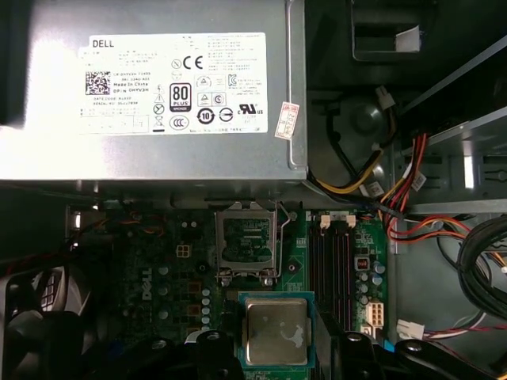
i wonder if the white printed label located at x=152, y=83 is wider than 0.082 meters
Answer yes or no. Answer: no
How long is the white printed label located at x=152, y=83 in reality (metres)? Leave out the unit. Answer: 0.075
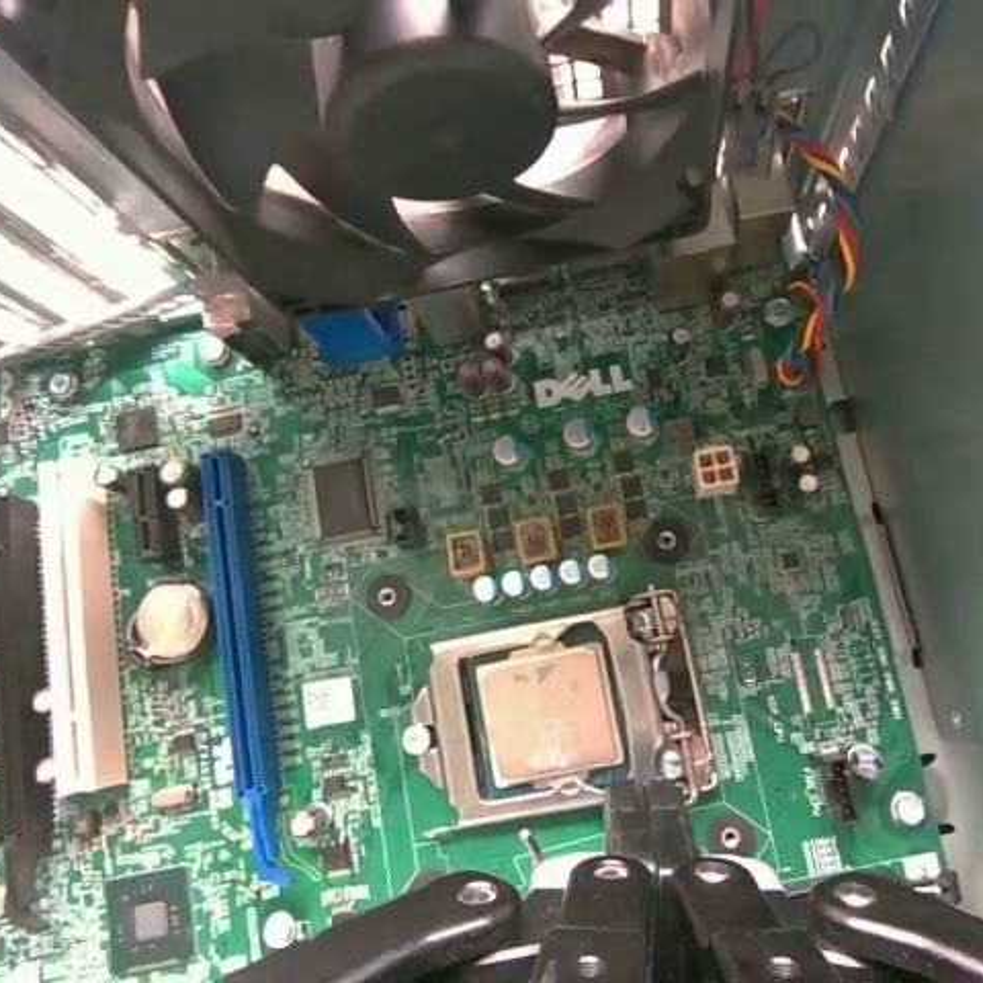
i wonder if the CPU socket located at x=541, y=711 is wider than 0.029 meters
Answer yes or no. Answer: yes
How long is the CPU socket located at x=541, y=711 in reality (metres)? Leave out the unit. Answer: 0.070
